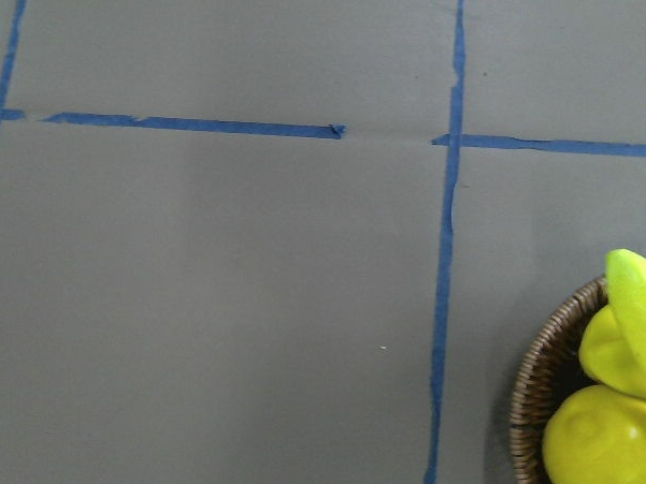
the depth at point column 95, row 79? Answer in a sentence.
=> From where the picture was taken, point column 95, row 79 is about 436 mm away.
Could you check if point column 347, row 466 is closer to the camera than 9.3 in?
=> No.
